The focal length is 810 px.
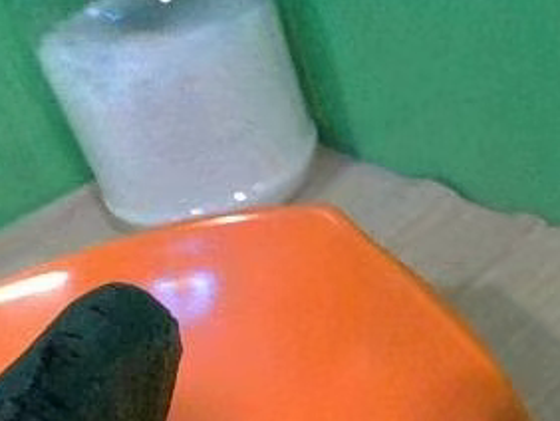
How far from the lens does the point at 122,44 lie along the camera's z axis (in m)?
0.33

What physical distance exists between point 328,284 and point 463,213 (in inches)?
4.87

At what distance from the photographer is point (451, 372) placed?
192 mm

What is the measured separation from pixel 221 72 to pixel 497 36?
0.12m

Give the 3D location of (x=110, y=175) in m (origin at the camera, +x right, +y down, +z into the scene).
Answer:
(-0.072, -0.014, 0.361)

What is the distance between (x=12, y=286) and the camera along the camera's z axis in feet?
0.78

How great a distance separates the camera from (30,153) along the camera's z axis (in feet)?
1.39

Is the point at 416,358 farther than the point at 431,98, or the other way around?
the point at 431,98

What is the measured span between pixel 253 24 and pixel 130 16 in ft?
0.17

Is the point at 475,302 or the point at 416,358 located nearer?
the point at 416,358

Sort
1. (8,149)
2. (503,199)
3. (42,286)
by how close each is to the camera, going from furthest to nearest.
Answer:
(8,149) → (503,199) → (42,286)

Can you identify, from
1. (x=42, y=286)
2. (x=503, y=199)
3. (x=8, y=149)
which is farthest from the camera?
(x=8, y=149)

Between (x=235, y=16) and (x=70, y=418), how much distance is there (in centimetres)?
28.5

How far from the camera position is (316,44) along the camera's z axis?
1.160ft

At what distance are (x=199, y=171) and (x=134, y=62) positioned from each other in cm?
5.3

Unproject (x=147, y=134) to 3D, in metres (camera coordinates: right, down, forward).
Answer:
(-0.053, -0.031, 0.344)

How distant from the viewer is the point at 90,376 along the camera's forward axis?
0.08m

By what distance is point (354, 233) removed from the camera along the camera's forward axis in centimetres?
22.5

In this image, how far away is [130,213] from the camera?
14.46 inches

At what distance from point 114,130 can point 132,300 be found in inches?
10.16

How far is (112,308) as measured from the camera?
0.09 meters

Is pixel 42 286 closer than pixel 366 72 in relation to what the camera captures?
Yes

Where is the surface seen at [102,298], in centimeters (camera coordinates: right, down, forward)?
(-2.0, 1.0, 9.3)
